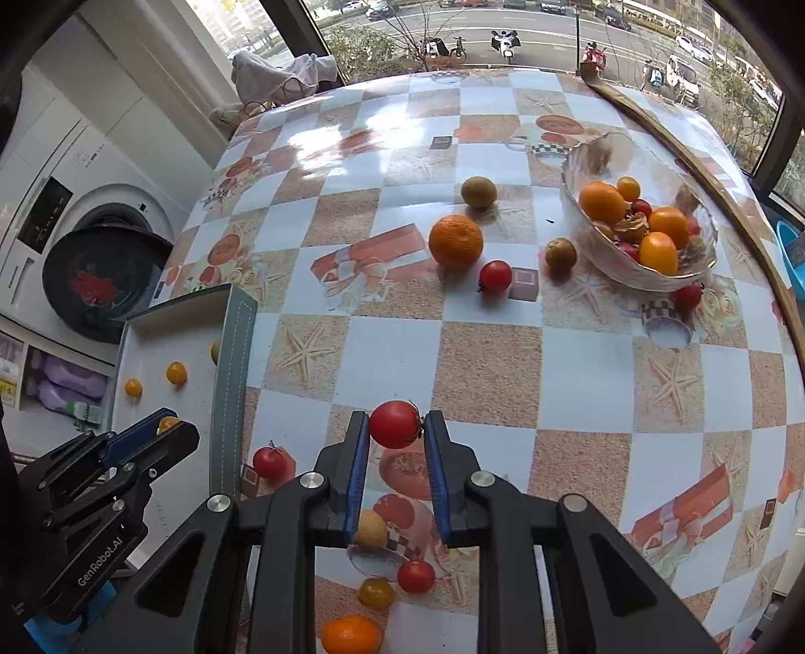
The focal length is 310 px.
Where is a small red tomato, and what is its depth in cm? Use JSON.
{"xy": [415, 575], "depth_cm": 13.8}
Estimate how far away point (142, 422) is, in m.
0.133
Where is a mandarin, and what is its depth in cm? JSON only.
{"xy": [457, 239], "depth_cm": 18.4}
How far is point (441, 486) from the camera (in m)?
0.078
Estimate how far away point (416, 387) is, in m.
0.191
